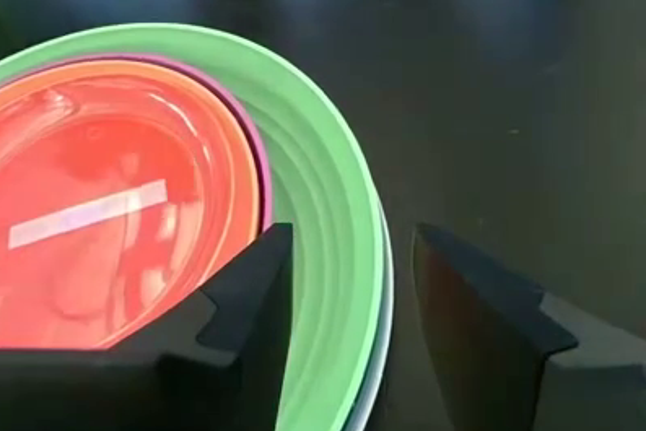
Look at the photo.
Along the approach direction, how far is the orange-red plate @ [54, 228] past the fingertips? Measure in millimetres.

127 mm

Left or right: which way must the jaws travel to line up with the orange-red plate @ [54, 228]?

left

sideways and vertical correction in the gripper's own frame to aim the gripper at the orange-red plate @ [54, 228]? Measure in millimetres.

left: 130 mm; down: 65 mm

